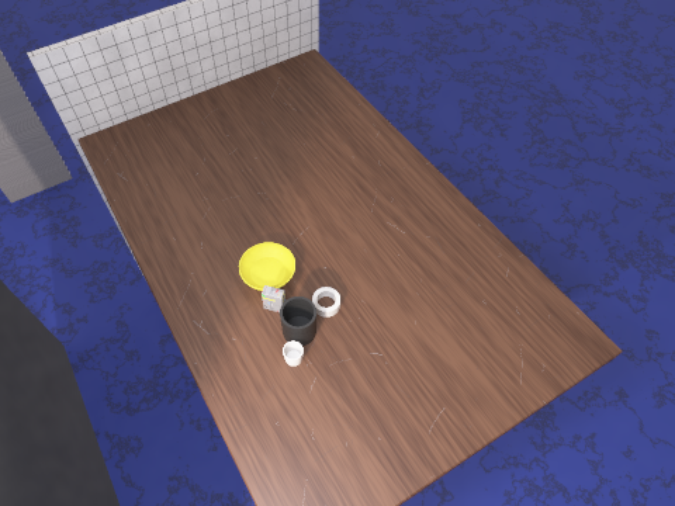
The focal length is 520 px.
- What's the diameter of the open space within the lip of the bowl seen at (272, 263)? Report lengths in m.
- 0.094 meters.
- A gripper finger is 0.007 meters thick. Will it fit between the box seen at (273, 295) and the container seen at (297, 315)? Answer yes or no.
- Yes.
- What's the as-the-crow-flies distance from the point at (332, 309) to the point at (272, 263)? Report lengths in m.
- 0.146 meters.
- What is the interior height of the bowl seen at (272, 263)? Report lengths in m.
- 0.020 meters.
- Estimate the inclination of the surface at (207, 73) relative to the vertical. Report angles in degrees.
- 0 deg.
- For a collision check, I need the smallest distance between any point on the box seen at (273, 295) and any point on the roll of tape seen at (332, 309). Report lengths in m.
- 0.044 meters.
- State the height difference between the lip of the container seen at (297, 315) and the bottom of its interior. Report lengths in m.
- 0.058 meters.
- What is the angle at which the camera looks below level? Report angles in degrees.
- 56 deg.
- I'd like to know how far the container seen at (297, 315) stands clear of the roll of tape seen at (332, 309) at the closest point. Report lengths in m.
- 0.015 meters.
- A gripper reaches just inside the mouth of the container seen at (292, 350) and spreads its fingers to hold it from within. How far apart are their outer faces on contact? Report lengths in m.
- 0.029 meters.
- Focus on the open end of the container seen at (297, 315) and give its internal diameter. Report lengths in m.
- 0.049 meters.
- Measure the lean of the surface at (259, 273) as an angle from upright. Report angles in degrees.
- 89 deg.
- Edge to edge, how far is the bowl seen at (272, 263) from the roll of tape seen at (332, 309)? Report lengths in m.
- 0.047 meters.
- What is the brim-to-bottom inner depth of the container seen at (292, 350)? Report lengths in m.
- 0.028 meters.
